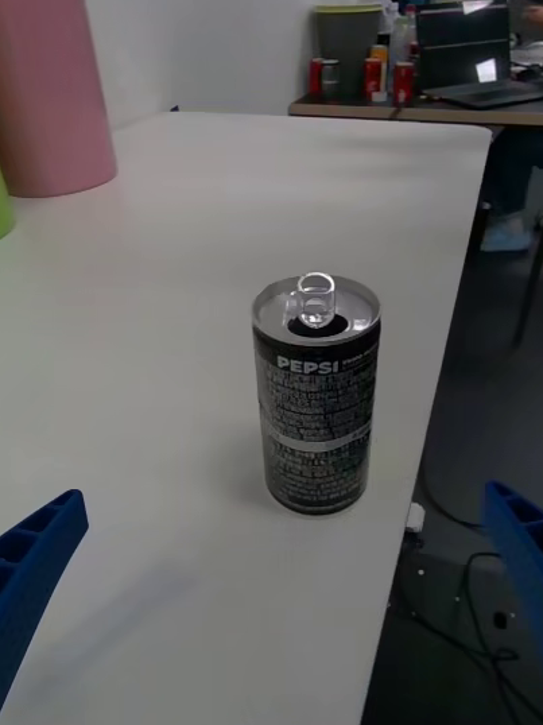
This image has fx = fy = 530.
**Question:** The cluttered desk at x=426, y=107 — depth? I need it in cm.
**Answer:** 147.1

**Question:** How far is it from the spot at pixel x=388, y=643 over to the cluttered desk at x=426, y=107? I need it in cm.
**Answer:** 135.6

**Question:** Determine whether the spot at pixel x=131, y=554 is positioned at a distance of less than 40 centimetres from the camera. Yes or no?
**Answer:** yes

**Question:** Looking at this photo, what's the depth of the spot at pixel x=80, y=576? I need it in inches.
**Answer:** 9.3

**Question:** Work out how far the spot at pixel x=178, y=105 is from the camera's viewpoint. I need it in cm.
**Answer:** 103.6

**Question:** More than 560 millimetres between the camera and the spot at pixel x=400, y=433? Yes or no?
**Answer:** no

